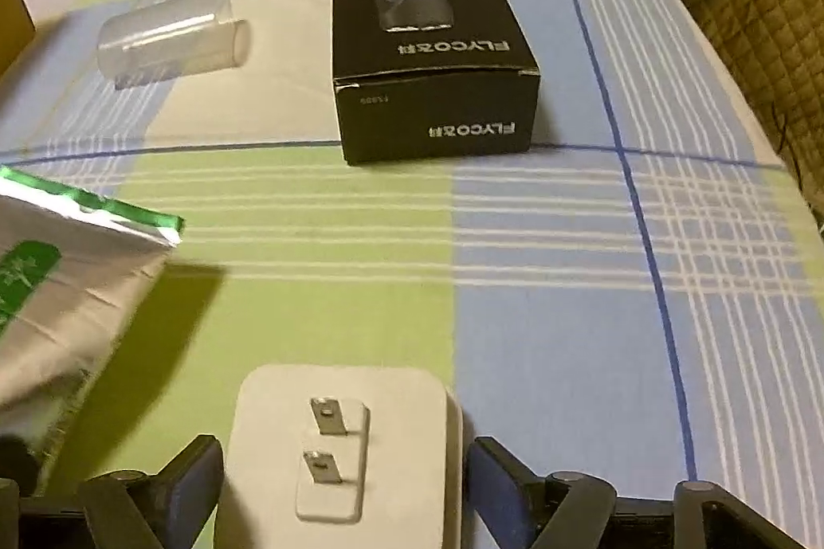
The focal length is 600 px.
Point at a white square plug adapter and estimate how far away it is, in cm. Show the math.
Pixel: (343, 460)
Opposite edges: (224, 479), (460, 488)
Size in the image = √((460 - 224)² + (488 - 479)²) = 236 px
Physical size ≈ 5.2 cm
Depth = focal length × physical size / size in the image = 600 × 5.2 / 236 = 13.2 cm
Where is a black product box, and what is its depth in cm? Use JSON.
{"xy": [436, 72], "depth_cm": 20.8}
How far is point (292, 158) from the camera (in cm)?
25.3
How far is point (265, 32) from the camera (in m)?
0.32
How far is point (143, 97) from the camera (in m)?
0.30
